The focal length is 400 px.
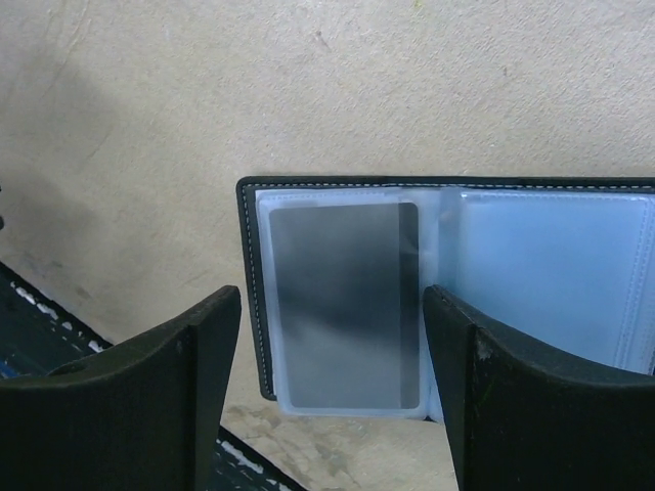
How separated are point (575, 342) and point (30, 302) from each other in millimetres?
264

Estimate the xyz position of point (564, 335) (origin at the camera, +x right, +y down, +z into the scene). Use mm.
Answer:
(78, 29, 135)

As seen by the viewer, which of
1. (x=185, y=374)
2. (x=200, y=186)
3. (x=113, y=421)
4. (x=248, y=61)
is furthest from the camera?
(x=200, y=186)

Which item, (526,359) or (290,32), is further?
(290,32)

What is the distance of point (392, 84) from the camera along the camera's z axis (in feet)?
0.445

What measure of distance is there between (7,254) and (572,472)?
0.875ft

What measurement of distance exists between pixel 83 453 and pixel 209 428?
5.5cm

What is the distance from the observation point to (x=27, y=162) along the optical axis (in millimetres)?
191

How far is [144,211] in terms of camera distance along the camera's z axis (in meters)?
0.181

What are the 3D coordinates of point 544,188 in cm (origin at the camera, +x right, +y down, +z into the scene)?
(6.7, -2.0, 12.8)

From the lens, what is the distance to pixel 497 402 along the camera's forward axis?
83 millimetres

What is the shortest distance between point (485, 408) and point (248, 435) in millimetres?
155

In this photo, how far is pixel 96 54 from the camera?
163mm

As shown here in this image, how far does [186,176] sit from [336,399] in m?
0.114

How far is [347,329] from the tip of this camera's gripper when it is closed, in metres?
0.017

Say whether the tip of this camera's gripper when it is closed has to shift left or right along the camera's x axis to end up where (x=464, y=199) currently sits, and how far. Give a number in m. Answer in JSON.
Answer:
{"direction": "right", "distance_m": 0.044}

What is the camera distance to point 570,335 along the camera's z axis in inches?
5.30

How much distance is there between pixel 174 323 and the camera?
0.342 feet

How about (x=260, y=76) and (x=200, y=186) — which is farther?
(x=200, y=186)

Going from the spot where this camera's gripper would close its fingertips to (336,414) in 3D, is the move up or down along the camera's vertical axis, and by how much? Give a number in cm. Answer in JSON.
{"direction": "down", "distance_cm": 5.5}

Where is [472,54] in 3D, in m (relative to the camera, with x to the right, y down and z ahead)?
(0.044, -0.062, 0.126)

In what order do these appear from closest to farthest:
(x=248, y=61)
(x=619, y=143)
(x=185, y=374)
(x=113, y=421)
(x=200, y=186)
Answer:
(x=113, y=421) → (x=185, y=374) → (x=619, y=143) → (x=248, y=61) → (x=200, y=186)

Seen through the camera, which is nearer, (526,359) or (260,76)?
(526,359)

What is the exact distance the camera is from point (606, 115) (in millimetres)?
121

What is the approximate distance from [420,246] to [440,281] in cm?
1.6

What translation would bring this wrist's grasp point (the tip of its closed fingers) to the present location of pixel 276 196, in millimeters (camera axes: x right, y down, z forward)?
(-20, -36, 1)

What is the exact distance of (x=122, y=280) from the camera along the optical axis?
198 mm
